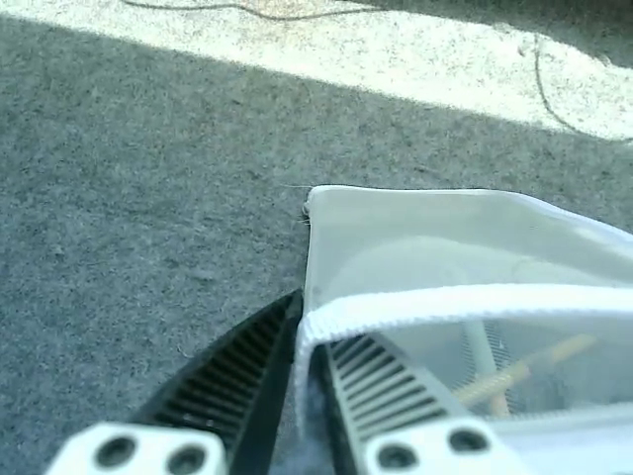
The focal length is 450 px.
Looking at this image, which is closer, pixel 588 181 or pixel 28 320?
pixel 28 320

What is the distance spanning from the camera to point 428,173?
294mm

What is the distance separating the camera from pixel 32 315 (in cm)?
26.1

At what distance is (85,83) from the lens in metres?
0.29

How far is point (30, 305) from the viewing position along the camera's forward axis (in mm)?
262

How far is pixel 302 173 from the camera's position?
28.8 centimetres

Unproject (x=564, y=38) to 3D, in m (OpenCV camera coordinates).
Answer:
(0.178, -0.141, 0.319)

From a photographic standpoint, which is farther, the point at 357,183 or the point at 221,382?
the point at 357,183

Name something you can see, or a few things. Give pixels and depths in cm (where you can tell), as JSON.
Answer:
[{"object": "pencil-like stick", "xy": [529, 361]}, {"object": "pouch", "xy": [445, 248], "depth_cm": 26.9}]

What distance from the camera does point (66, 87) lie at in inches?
11.31

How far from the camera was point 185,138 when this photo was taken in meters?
0.29

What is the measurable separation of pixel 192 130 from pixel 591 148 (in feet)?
0.88

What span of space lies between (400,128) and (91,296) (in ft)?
0.72

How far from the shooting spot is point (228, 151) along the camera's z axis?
0.942ft

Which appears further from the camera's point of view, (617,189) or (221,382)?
(617,189)

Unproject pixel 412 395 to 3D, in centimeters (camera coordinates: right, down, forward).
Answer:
(1.9, 3.2, 8.9)

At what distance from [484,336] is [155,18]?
28.6cm

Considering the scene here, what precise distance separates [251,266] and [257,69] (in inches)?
5.19
